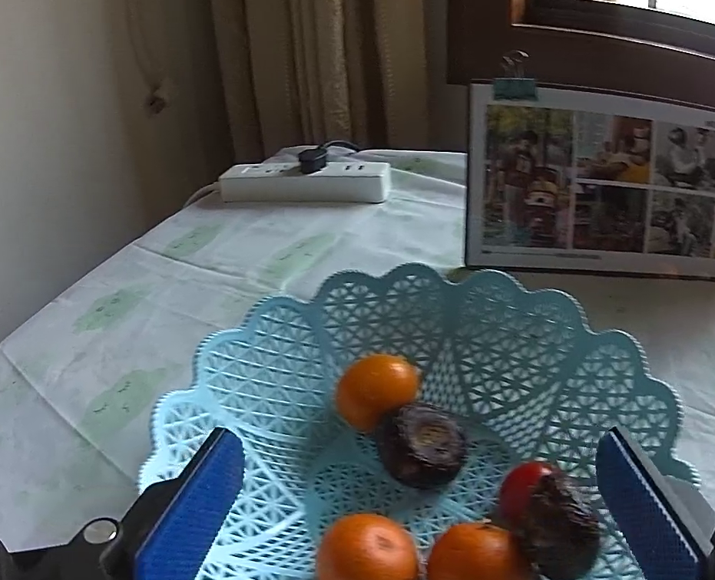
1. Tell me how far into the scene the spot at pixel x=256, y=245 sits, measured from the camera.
About 41 cm
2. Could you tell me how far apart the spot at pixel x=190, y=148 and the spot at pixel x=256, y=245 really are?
About 50 cm
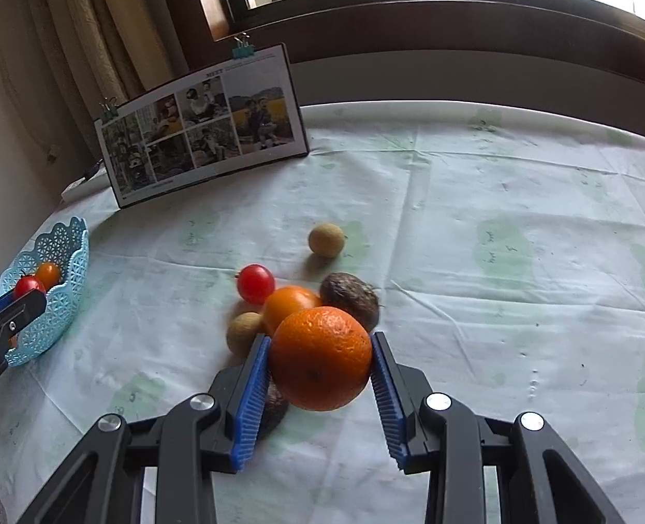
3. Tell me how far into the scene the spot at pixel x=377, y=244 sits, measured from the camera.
About 24 cm
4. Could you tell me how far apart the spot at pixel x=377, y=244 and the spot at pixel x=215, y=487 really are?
About 20 cm
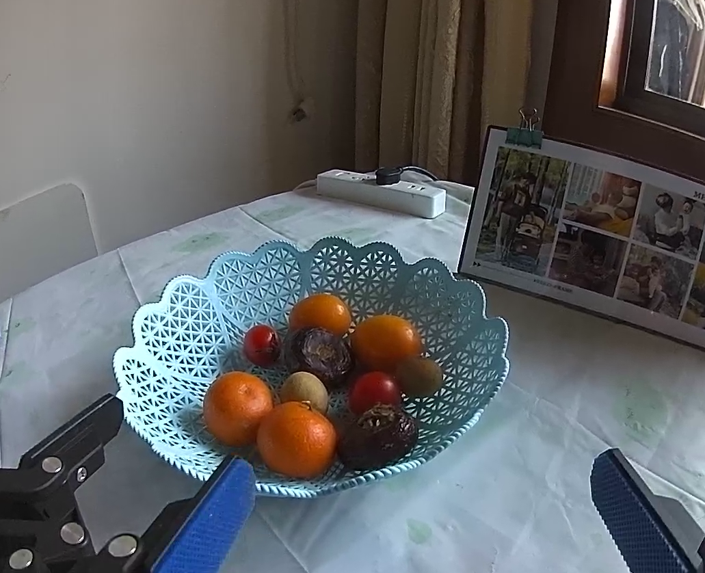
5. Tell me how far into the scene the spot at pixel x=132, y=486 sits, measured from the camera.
About 19 cm
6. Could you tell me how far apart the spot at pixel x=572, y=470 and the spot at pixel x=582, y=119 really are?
About 73 cm
